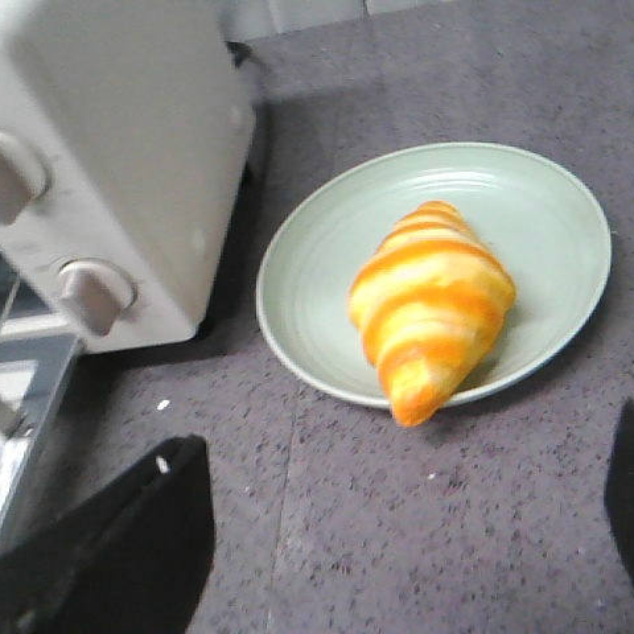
Centring the plate at (530, 210) horizontally in the frame: does it need to travel right or left?
[a] right [b] left
Answer: [b] left
Without moving the gripper, would the bread need to be moved left to get in line with it?
[a] Yes [b] No
Answer: [a] Yes
Would the gripper fingertips overshoot the plate at (530, 210) given a forward move of 400 mm?
[a] No [b] Yes
Answer: [b] Yes
